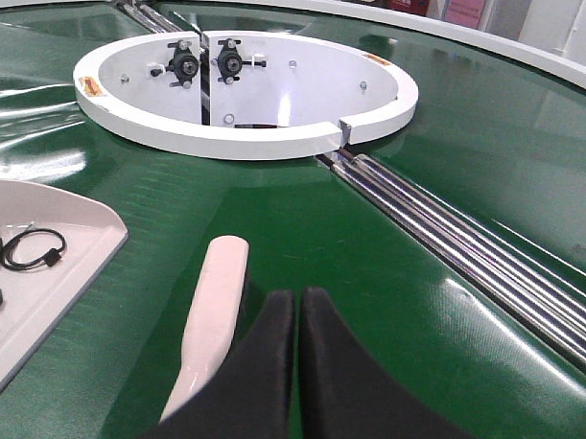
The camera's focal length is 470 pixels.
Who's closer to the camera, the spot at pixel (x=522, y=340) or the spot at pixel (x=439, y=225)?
the spot at pixel (x=522, y=340)
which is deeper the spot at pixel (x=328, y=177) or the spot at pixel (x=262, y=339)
the spot at pixel (x=328, y=177)
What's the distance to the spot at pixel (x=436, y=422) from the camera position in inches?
approximately 2.6 in
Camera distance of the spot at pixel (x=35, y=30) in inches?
approximately 43.6 in
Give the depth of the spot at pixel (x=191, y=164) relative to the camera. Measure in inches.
approximately 25.9 in
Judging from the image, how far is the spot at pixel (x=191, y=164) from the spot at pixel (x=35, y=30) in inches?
approximately 29.0 in
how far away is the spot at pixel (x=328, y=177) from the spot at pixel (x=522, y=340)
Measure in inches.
approximately 12.7 in
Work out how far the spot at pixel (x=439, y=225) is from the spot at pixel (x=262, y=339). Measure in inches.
approximately 21.2 in
